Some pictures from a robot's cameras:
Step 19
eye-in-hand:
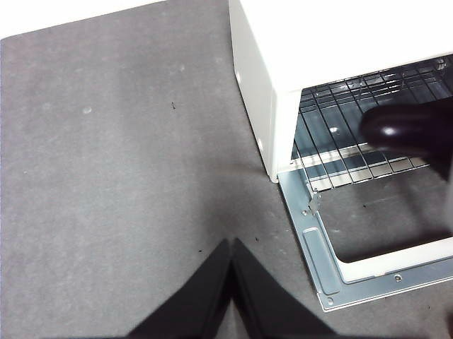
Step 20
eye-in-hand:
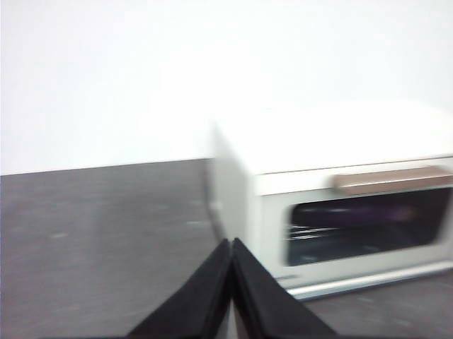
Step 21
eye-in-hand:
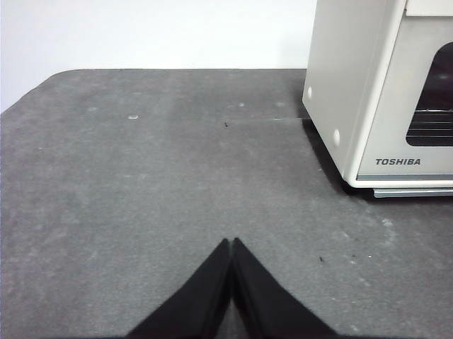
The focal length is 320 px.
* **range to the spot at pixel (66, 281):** 9.7 inches
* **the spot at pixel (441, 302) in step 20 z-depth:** 16.7 inches
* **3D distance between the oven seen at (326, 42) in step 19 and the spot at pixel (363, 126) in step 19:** 5.4 inches
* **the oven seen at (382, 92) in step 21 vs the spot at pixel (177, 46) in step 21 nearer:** The oven seen at (382, 92) in step 21
